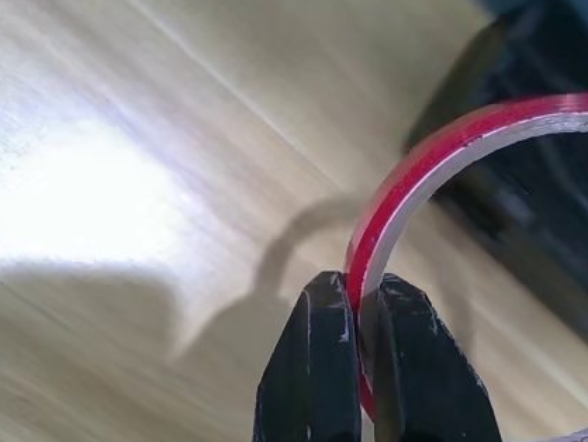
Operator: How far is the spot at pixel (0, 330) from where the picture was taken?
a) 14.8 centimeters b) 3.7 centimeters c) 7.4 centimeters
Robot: a
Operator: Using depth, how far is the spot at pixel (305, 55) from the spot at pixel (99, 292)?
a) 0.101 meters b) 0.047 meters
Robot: a
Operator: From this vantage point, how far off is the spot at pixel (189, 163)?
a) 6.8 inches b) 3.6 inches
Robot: a
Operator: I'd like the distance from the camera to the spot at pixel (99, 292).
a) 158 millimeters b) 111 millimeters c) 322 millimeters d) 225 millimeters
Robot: a
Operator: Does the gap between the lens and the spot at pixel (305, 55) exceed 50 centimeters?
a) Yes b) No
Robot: b
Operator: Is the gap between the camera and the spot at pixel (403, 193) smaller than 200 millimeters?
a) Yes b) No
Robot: a
